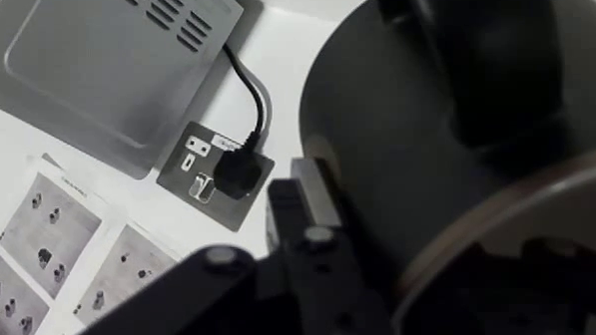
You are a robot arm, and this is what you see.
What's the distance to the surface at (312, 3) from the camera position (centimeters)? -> About 67.1 cm from the camera.
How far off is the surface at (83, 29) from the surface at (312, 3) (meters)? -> I get 0.213 m.
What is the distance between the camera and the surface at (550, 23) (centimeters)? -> It's roughly 12.1 cm from the lens.
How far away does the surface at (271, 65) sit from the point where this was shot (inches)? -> Approximately 28.0 in.
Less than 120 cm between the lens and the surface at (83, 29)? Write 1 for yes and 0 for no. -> 1
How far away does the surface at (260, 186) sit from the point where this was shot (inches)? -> I'd say 26.4 in.
